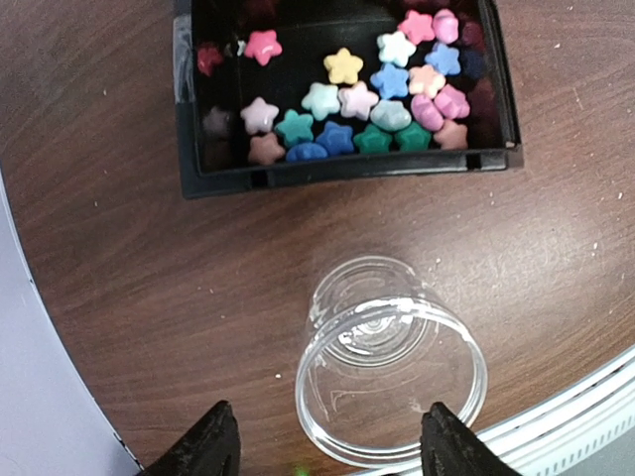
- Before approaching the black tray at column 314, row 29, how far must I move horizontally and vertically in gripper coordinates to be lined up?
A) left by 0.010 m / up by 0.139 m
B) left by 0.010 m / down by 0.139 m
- A) left by 0.010 m / up by 0.139 m
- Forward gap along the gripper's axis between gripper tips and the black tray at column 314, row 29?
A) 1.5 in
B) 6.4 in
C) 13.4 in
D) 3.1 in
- B) 6.4 in
